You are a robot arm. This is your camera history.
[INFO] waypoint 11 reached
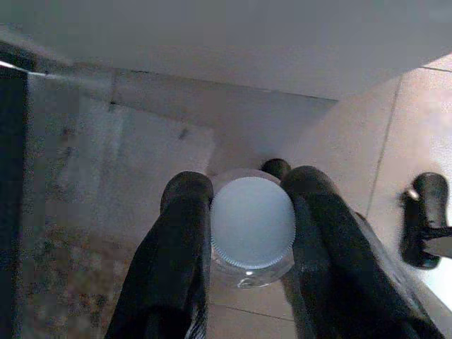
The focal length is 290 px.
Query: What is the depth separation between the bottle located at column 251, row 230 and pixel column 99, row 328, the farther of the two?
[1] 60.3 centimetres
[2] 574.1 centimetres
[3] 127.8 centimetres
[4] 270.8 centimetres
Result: 1
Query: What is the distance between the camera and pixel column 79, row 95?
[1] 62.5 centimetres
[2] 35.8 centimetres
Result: 1
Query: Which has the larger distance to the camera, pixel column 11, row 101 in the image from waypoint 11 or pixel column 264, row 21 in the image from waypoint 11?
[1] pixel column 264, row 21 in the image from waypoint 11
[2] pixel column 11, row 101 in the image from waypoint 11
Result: 2
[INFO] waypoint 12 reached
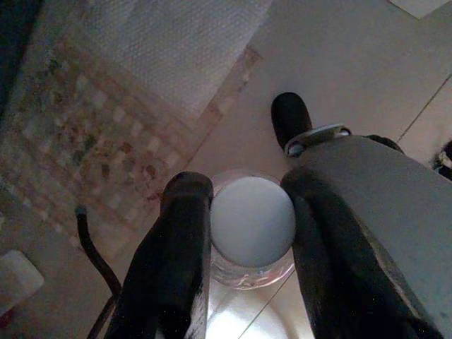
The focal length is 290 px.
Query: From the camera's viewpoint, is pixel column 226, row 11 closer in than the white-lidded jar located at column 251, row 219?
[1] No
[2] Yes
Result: 1
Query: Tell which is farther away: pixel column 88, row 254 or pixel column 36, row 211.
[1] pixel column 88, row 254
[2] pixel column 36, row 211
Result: 2
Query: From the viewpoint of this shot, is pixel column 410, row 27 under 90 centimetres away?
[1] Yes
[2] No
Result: 1
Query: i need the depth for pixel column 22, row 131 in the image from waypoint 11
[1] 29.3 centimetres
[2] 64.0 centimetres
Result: 2
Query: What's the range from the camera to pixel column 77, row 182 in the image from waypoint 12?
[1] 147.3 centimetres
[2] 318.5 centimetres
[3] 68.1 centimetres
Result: 3
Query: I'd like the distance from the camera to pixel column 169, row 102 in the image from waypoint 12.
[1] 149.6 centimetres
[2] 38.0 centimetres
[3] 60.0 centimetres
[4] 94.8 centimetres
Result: 3
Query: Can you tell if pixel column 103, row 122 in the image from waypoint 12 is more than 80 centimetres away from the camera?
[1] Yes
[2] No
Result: 2
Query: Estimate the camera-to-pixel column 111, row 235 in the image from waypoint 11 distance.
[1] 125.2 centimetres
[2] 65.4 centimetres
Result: 2
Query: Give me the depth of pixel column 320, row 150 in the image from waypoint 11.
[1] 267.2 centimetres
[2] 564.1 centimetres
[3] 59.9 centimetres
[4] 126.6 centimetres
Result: 3
